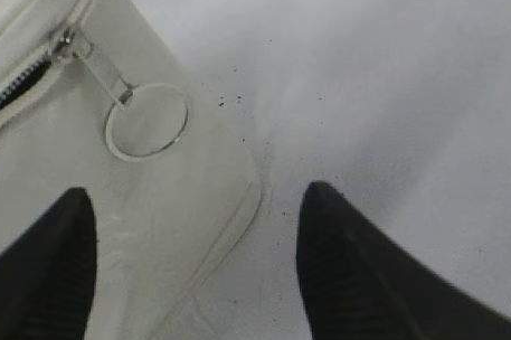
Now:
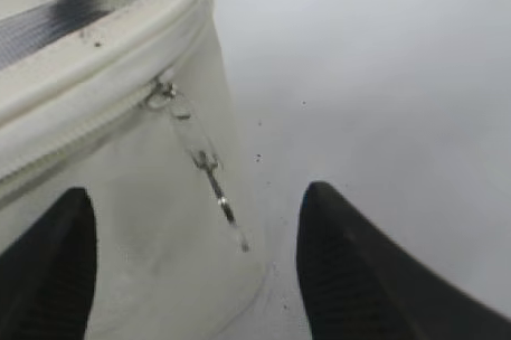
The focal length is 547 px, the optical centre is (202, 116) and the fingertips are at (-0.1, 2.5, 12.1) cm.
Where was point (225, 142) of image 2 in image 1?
[166, 77]
